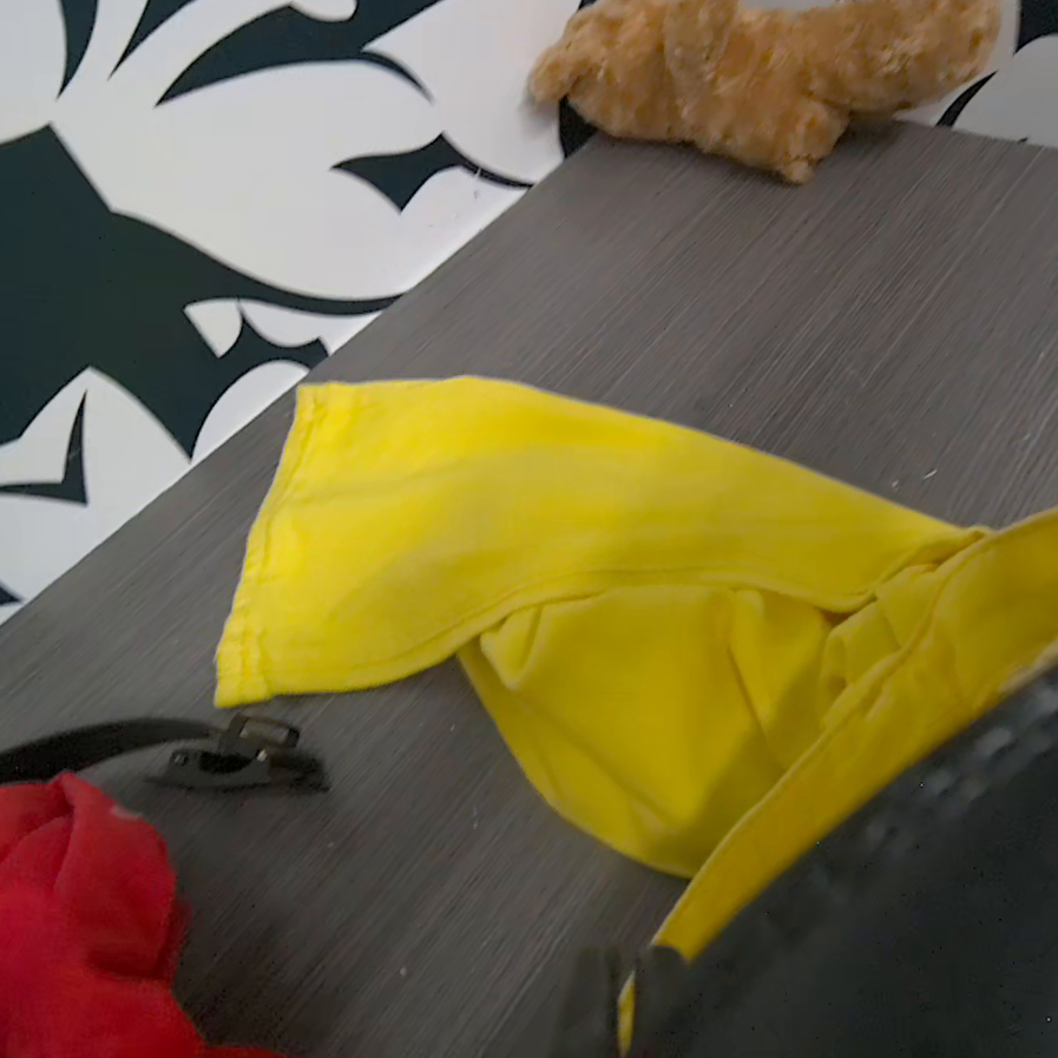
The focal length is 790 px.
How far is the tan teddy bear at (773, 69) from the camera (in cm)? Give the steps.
True size ≈ 31.5 cm
Edge pixels: (533, 69), (981, 69)
Size in pixels = 981 − 533 = 448 px
Depth = focal length × true size ÷ size in pixels = 790 × 31.5 ÷ 448 = 55.5 cm
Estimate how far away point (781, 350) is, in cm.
46.6
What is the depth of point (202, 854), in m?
0.347
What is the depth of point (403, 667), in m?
0.379
